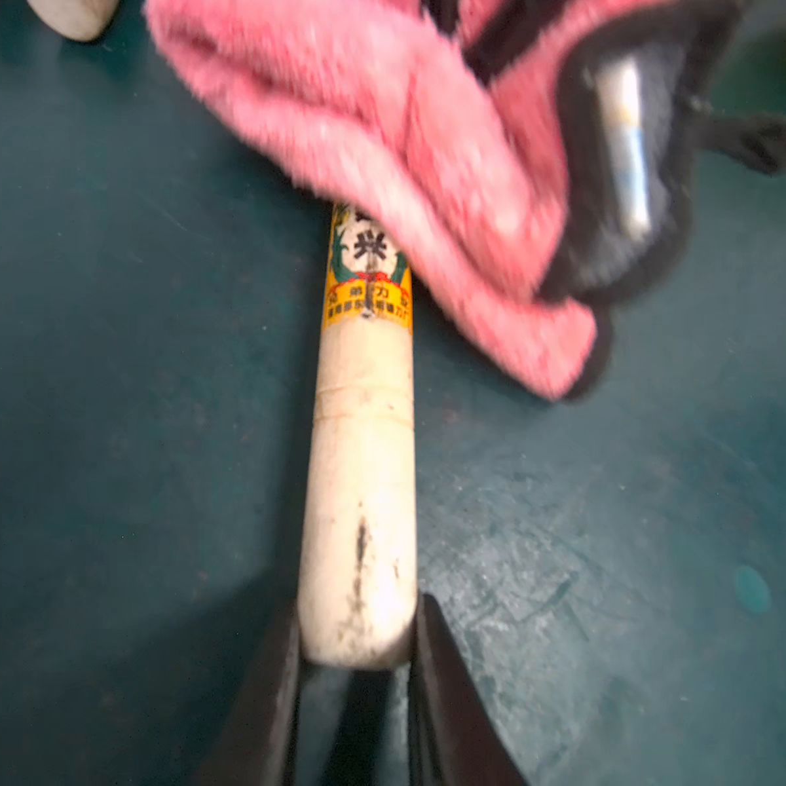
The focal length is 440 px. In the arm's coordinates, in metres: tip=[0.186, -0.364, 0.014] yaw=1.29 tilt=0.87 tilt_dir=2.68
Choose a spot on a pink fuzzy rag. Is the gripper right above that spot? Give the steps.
Pink fuzzy rag: pixel (342, 86)
Going straight down, the gripper lands at: (354, 631)
Gap right in the picture ≈ -0.012 m
Gap up in the picture ≈ 0.099 m
Picture right, in the arm's axes = (cos(yaw), sin(yaw)) = (cos(1.29), sin(1.29)) = (0.277, 0.961)
Picture up, in the arm's axes = (-sin(yaw), cos(yaw)) = (-0.961, 0.277)
Move = gap right × picture right + gap up × picture up = -0.012 × (0.277, 0.961) + 0.099 × (-0.961, 0.277) = (-0.098, 0.016) m
Goal = tip + move = (0.186, -0.364) + (-0.098, 0.016) = (0.088, -0.348) m
Distance to move = √((-0.098)² + 0.016²) = 0.099 m
Lined up (within 0.02 m)? 0.099 ≥ 0.02, so no
